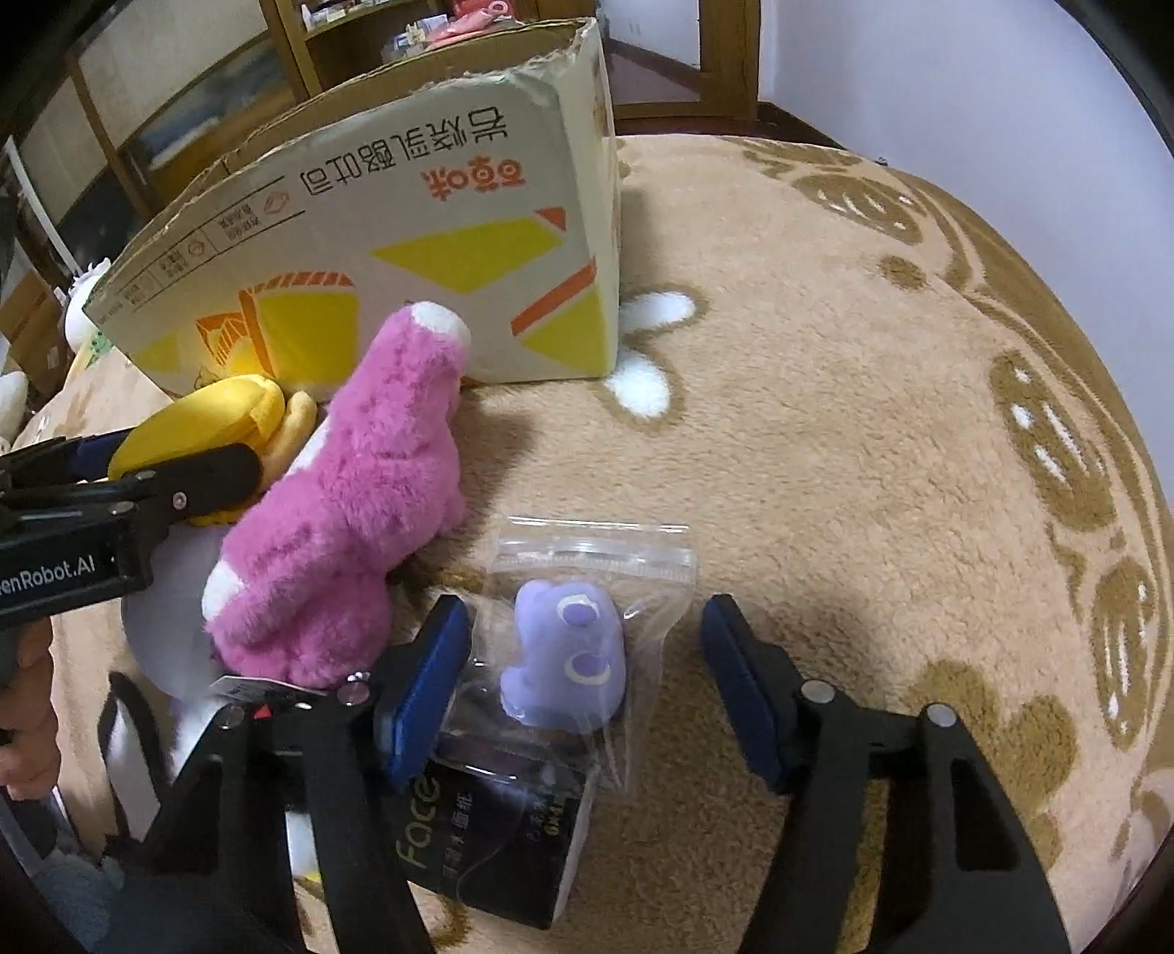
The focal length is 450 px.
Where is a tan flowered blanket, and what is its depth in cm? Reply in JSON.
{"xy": [890, 442], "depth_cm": 12.8}
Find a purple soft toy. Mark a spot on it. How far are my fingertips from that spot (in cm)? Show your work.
Where the fingertips would meet: at (589, 612), depth ≈ 12.9 cm
Purple soft toy: at (569, 680), depth ≈ 9.5 cm
Forward = object depth − fingertip depth = 9.5 − 12.9 = -3.4 cm
Right of the fingertips ≈ -0.5 cm
Down from the fingertips ≈ 0.7 cm
Straight-line distance = √(forward² + right² + down²) = √((-3.4)² + (-0.5)² + 0.7²) = 3.5 cm
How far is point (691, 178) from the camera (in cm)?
22.1
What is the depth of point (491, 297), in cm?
12.4
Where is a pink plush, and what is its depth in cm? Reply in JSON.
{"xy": [295, 594], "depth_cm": 8.3}
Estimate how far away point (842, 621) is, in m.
0.108
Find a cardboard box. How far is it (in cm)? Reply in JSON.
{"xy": [458, 177], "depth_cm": 8.7}
